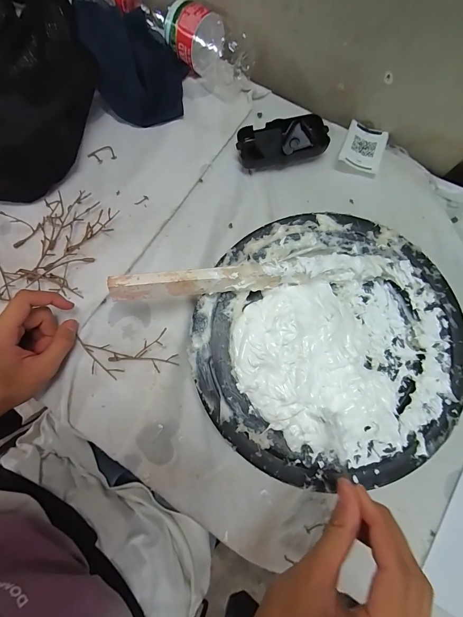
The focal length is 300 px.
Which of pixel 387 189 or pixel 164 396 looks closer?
pixel 164 396

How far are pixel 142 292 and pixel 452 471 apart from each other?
0.38m

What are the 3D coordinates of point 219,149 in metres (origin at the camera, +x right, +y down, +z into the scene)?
(-0.016, -0.209, 0.388)

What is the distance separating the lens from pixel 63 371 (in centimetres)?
33.6

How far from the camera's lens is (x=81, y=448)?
0.41m

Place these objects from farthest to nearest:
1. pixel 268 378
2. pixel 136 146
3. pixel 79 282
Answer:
1. pixel 136 146
2. pixel 79 282
3. pixel 268 378

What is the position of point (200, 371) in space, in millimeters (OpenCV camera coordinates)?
(-32, 63, 296)

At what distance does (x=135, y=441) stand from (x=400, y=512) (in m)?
0.29

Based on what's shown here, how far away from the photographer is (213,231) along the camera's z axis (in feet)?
1.21

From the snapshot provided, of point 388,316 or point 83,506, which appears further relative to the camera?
point 83,506

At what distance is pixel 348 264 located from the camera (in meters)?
0.30

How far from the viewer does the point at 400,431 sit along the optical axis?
0.28 m

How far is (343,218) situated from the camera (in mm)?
323

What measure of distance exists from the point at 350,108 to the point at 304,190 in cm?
13.4

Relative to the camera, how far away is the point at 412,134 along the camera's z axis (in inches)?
14.76

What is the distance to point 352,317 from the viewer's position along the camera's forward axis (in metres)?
0.31

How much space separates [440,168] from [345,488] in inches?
16.14

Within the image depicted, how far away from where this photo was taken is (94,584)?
0.28 m

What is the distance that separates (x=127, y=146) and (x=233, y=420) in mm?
374

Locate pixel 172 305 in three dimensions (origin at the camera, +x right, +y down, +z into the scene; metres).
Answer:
(-0.071, -0.004, 0.350)

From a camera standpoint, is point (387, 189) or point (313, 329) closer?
point (313, 329)

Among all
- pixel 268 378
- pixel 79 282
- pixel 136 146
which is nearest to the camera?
pixel 268 378

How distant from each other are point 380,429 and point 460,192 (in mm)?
317
